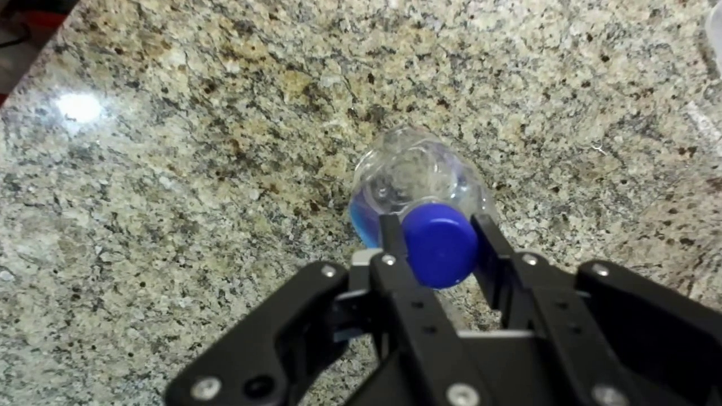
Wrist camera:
1. Between the spot at x=638, y=284 and the spot at x=135, y=132, what's the distance, in inches? No need to be exact. Format: JSON
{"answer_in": 14}
2. dist the spot at x=270, y=136 to the spot at x=449, y=122, in inches? No need to be exact. Format: JSON
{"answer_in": 6}
3. As seen in the photo, which lies farther from the camera: the spot at x=135, y=132 or the spot at x=638, y=284? Format: JSON
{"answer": "spot at x=135, y=132"}
4. How much distance separates the camera from the spot at x=256, y=379, in inches? No need to be exact. Format: JSON
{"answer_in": 3}
5. which is deeper the spot at x=327, y=314 or the spot at x=162, y=40
Format: JSON
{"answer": "spot at x=162, y=40"}
6. Let me know the depth of the spot at x=449, y=122. In inches, please. No need to be exact. Format: JSON
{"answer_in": 14}
7. Quick one: depth of the spot at x=270, y=136, in inches? No need to be exact. Format: JSON
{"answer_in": 14}
8. Not the pixel distance, the real one: how far is the spot at x=327, y=314 from the spot at x=162, y=40, in inches? No need to be exact. Format: JSON
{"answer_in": 12}
